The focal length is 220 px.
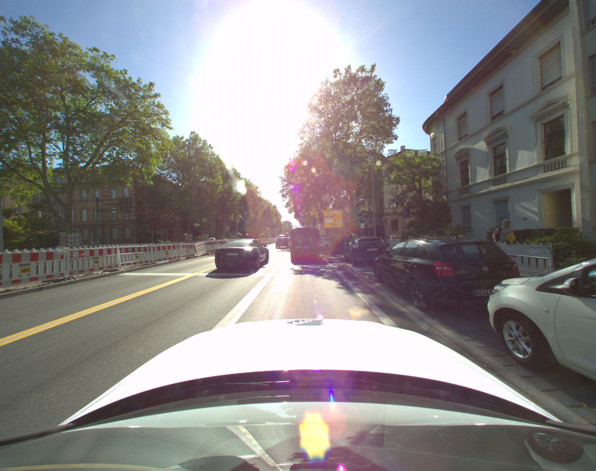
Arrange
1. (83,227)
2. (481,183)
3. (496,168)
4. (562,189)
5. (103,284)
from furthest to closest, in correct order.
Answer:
(83,227) → (481,183) → (496,168) → (562,189) → (103,284)

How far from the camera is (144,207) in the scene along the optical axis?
42.3 m

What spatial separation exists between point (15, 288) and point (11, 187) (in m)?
22.9

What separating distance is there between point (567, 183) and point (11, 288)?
23357mm

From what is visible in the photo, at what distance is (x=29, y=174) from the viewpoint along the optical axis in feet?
58.7

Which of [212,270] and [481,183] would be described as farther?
[481,183]

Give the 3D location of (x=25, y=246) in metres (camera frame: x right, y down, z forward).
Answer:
(-26.45, 1.17, 21.29)

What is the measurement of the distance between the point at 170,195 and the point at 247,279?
118 ft

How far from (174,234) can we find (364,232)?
44424 mm

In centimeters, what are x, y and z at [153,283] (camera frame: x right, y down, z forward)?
(-496, 162, 745)

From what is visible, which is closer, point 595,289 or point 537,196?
point 595,289

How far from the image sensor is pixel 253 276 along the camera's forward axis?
8554 mm

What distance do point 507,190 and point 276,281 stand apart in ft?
54.1

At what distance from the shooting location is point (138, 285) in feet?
23.0

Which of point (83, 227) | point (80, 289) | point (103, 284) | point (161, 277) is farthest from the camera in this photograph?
point (83, 227)

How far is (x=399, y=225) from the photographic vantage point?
1425 inches

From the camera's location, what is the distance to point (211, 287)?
22.2 feet

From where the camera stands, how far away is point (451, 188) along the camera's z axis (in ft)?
65.7

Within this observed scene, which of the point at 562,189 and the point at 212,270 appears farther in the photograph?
the point at 562,189

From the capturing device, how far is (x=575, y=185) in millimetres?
10987

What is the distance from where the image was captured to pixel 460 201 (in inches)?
746

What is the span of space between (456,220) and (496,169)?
511 centimetres

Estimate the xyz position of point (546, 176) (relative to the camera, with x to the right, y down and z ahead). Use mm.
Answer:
(13313, -3071, 12129)
